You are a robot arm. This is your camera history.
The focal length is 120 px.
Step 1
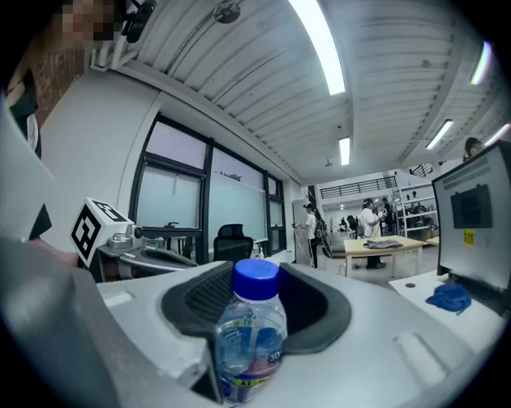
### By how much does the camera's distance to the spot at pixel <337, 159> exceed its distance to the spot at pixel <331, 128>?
Approximately 1.13m.

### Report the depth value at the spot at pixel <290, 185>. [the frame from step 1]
Approximately 3.75m.

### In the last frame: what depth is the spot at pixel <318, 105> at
Approximately 1.49m.

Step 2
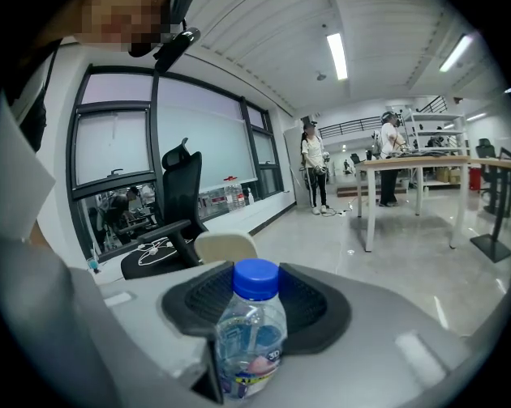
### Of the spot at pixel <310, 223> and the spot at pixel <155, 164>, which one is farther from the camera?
The spot at pixel <310, 223>.

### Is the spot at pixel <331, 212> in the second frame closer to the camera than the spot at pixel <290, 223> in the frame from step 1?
Yep.

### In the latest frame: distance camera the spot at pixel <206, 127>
Approximately 1.57m.

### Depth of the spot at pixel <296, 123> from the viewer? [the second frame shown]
Approximately 3.62m.

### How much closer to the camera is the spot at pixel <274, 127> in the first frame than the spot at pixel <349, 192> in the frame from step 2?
0.59m.

